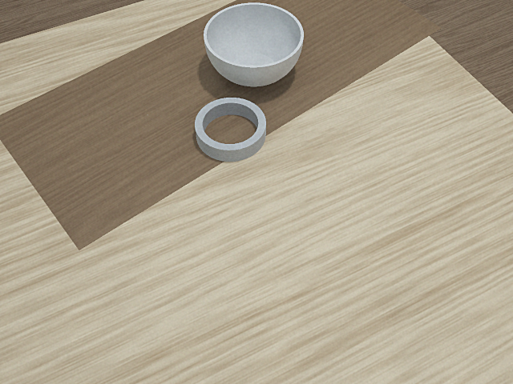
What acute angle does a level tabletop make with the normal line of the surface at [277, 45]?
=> 41°.
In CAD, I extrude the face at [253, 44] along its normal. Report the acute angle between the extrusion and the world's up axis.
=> 43°.
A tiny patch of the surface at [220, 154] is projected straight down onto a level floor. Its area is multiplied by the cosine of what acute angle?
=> 90°.
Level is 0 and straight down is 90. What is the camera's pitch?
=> 54°.
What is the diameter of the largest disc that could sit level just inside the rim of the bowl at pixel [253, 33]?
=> 13.4 cm.
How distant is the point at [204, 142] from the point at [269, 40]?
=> 22.7 cm.
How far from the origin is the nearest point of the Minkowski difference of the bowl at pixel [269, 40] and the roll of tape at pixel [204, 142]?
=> 2.3 cm.
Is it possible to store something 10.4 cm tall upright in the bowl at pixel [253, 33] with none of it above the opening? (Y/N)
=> N.
